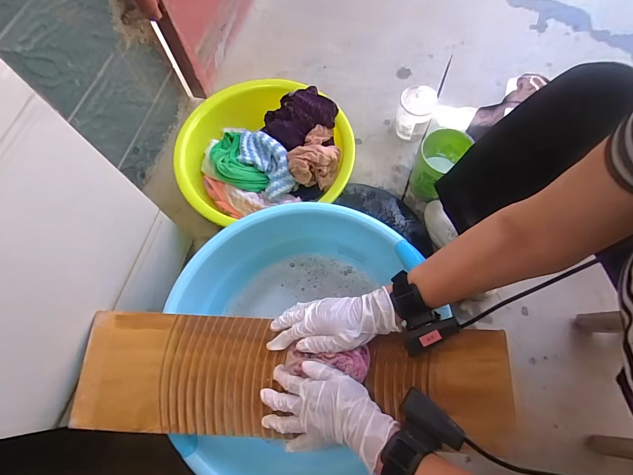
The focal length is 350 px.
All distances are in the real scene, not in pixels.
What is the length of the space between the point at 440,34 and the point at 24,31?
0.953 metres

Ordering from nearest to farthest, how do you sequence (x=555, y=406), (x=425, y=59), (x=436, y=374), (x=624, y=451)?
(x=436, y=374) → (x=624, y=451) → (x=555, y=406) → (x=425, y=59)

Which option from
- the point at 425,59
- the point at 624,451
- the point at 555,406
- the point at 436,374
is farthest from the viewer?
the point at 425,59

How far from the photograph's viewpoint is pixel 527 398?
2.150 feet

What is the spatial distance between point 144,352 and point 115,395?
0.210 ft

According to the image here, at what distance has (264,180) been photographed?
71.5cm

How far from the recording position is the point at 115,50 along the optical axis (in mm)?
633

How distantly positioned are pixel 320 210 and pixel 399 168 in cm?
33.5

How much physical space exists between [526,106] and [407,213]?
1.178 feet

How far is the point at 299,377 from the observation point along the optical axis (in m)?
0.446

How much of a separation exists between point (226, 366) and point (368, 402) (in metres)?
0.205

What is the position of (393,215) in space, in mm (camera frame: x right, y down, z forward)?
(172, -50, 783)

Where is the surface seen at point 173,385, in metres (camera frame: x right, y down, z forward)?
(-0.198, 0.204, 0.482)

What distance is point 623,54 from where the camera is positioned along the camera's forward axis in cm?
94.1

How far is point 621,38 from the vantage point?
954 mm

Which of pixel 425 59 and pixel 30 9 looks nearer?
pixel 30 9

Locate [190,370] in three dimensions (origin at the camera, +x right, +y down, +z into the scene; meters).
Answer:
(-0.176, 0.185, 0.488)

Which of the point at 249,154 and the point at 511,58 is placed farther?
the point at 511,58

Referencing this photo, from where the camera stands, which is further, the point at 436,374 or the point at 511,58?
the point at 511,58

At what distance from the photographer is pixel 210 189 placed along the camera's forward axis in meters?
0.742

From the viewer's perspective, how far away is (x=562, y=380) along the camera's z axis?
65.1 cm

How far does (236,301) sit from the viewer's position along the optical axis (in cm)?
65.8

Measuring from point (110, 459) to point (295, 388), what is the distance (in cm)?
45.2
